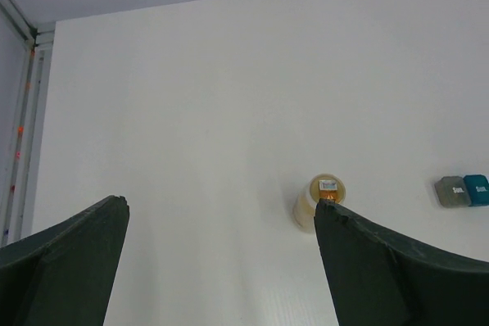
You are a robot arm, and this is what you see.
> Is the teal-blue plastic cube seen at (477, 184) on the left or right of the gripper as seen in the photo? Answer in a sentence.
In this image, the teal-blue plastic cube seen at (477, 184) sits on the gripper's right.
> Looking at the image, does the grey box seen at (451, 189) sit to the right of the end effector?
Yep.
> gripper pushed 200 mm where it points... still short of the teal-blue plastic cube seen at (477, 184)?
Nope.
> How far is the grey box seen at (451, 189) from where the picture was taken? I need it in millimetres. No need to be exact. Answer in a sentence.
The grey box seen at (451, 189) has a depth from the camera of 403 mm.
